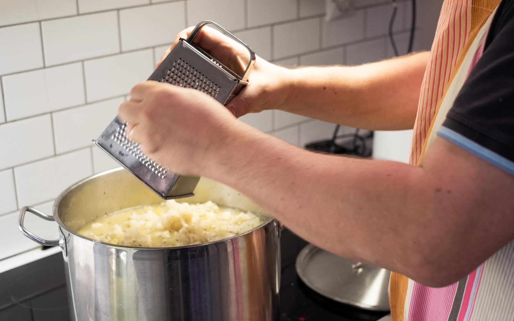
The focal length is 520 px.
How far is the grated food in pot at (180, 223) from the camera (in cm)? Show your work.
Edge pixels: (78, 232), (259, 218)
Real size ≈ 26.8 cm
Apparent size = sqrt((259 - 78)^2 + (232 - 218)^2) = 182 px
Distance from the camera = focal length * real size / apparent size = 520 * 26.8 / 182 = 76.6 cm
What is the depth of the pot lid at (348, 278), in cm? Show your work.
Edge pixels: (295, 263), (388, 294)
Real size ≈ 18.2 cm
Apparent size = sqrt((388 - 295)^2 + (294 - 263)^2) = 98 px
Distance from the camera = focal length * real size / apparent size = 520 * 18.2 / 98 = 96.6 cm
